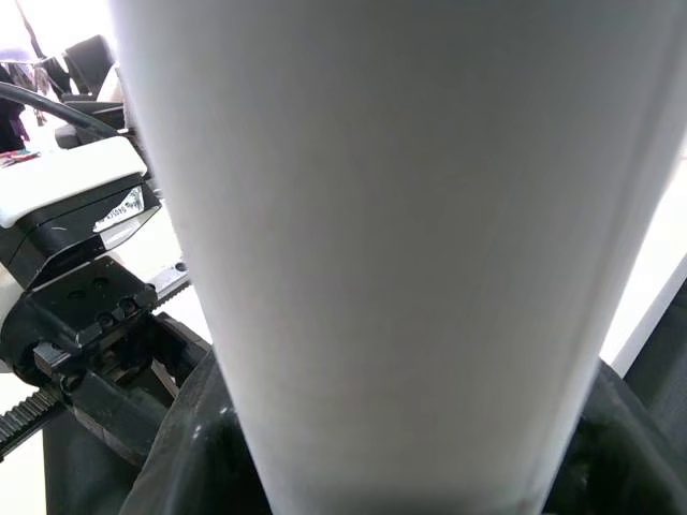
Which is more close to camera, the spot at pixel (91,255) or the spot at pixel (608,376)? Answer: the spot at pixel (608,376)
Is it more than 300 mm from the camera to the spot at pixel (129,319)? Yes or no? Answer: no
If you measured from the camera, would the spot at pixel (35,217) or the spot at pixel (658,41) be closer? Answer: the spot at pixel (658,41)
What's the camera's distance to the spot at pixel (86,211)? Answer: 130 mm
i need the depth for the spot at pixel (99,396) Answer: 138 mm
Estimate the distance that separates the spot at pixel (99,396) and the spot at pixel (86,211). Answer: 59 mm
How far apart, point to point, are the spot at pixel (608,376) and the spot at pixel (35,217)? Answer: 142 mm
